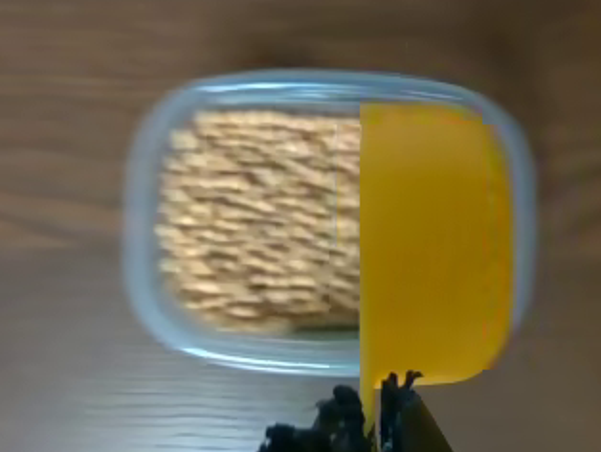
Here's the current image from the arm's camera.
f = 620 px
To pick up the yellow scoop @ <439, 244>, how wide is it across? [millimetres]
31

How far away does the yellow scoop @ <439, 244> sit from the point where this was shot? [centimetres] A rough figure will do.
12

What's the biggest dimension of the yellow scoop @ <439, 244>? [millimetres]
57

